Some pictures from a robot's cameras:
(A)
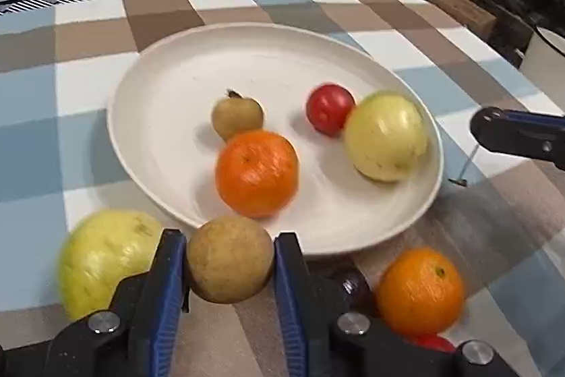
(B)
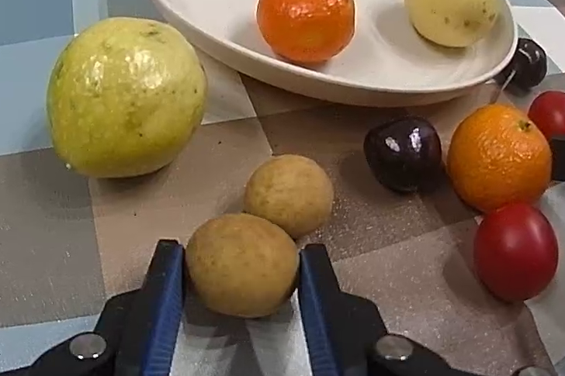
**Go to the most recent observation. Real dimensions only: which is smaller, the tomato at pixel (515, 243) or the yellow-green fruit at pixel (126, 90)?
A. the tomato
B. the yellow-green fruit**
A

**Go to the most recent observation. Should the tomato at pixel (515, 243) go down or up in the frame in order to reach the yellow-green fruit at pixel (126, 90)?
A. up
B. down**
A

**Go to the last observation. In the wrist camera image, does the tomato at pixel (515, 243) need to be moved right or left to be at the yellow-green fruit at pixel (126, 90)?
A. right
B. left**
B

